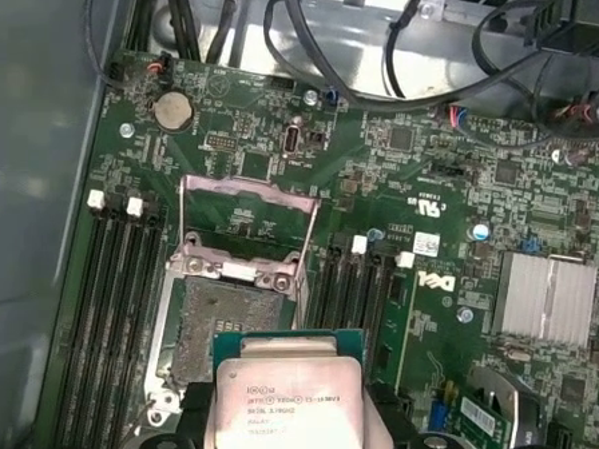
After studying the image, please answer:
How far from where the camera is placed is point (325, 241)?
283 mm

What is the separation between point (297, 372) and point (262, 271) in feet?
0.398

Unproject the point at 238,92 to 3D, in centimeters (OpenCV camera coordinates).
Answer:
(-3.3, -7.1, 28.3)

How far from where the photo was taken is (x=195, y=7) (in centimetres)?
30.0

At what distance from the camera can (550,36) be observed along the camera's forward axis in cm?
23.5

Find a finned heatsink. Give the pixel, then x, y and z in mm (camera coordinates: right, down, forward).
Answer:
(547, 300), at (125, 38, 278)

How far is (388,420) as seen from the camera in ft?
0.435

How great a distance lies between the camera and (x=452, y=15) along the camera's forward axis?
30.9cm

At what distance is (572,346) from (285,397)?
200 mm

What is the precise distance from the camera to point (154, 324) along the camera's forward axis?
277mm

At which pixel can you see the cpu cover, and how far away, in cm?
(234, 262), 27.2 cm

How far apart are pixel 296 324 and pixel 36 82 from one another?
6.68 inches

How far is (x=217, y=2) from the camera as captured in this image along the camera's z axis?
0.301 metres

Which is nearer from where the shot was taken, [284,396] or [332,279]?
[284,396]

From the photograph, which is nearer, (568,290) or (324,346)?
(324,346)

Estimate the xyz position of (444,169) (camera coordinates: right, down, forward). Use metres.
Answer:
(0.076, -0.029, 0.284)

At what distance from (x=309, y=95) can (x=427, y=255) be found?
4.16 inches

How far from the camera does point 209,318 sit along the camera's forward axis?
0.276m

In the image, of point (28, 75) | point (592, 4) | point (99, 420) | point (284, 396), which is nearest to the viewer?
point (284, 396)
